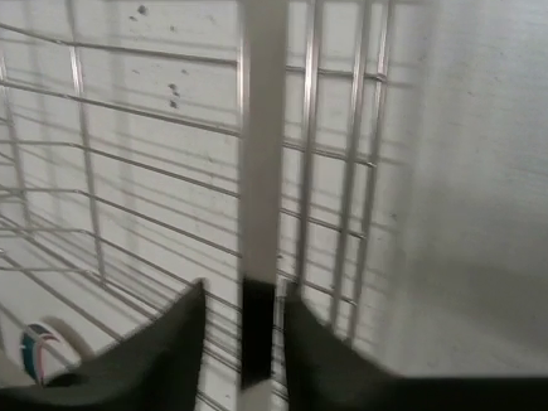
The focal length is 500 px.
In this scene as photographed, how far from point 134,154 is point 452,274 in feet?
0.693

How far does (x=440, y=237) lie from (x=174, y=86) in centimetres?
16.6

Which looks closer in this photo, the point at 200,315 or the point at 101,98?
the point at 200,315

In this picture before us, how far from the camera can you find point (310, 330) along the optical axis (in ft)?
0.331

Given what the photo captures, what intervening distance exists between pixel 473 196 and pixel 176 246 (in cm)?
19.1

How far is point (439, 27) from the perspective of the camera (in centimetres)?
17.9

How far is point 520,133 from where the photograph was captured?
0.557ft

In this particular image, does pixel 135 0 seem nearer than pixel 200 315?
No

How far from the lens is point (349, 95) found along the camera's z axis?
0.208 m

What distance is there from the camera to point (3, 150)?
455mm

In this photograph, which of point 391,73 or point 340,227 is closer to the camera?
point 391,73

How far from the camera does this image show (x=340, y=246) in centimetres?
23.1

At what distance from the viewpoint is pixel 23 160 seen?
0.432 metres

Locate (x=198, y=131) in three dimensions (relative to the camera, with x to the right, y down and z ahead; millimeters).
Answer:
(-42, -40, 274)

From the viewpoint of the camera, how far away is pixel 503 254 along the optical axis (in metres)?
0.184

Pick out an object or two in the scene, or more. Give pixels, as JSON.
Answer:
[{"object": "pale upright bar", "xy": [263, 115]}]

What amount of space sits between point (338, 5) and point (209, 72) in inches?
3.21

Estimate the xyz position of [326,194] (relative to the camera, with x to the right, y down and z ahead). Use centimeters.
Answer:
(2.4, -0.5, 22.9)
